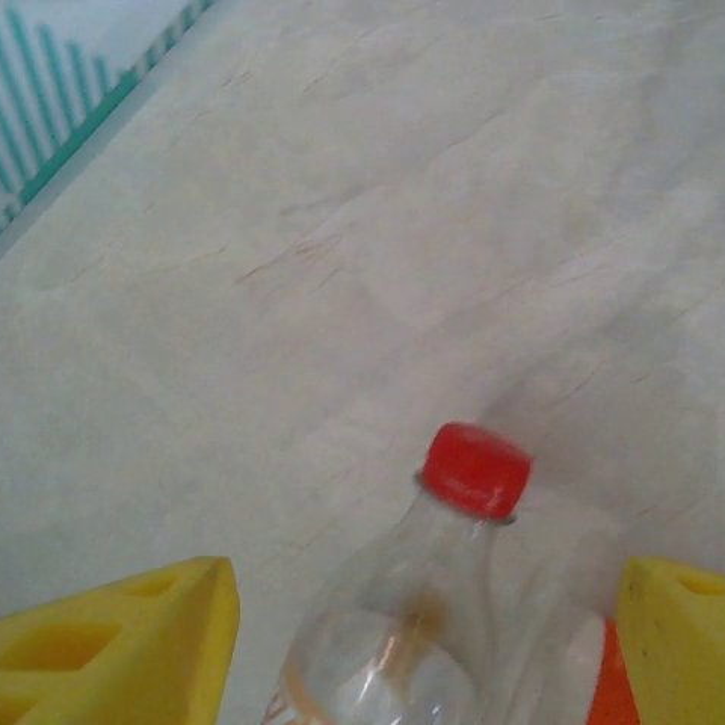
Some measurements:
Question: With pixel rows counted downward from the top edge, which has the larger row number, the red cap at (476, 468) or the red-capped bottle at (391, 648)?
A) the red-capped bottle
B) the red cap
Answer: A)

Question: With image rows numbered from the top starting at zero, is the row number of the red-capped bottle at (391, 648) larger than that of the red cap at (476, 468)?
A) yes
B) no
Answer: A)

